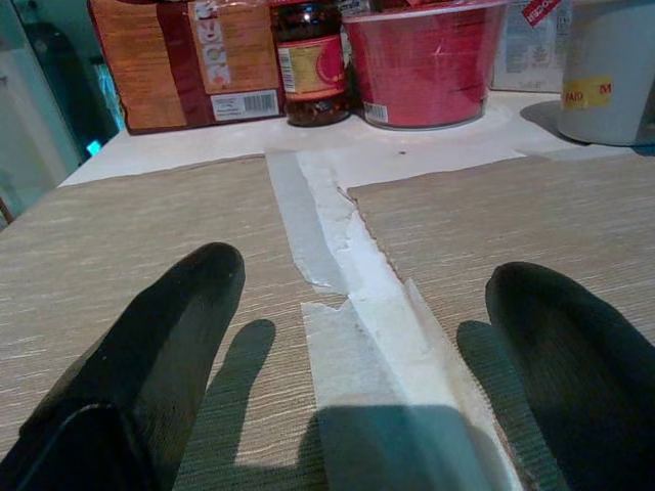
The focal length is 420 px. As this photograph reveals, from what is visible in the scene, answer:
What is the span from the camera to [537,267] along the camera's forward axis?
0.302 ft

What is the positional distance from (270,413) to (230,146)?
0.915 ft

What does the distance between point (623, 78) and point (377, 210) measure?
15.9cm

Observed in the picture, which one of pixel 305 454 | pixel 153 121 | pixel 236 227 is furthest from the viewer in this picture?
pixel 153 121

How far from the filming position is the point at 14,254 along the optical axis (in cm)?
21.8

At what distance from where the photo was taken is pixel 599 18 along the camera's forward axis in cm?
22.9

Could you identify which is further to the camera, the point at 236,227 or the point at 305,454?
the point at 236,227

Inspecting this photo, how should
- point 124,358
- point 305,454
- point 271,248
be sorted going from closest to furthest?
point 124,358
point 305,454
point 271,248

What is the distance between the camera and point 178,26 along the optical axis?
1.208ft

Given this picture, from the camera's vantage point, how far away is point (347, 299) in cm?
15.7

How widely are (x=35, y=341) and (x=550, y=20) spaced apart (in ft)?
1.366

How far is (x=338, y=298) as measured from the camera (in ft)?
0.518

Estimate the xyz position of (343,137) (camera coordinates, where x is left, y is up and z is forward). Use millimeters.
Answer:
(-10, 89, 340)

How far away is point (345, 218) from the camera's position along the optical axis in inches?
8.41

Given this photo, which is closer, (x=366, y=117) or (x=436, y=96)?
(x=436, y=96)

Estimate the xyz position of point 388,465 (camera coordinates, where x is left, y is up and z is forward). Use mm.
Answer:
(-14, -53, 100)

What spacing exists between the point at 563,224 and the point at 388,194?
0.088 meters

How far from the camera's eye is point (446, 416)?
10.9 centimetres

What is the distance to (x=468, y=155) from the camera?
0.887 feet

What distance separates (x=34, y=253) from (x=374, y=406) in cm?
20.1

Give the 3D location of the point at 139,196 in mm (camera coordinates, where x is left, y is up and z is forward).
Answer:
(126, 32, 272)

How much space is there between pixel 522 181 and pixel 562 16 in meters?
0.209

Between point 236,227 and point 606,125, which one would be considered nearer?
point 236,227
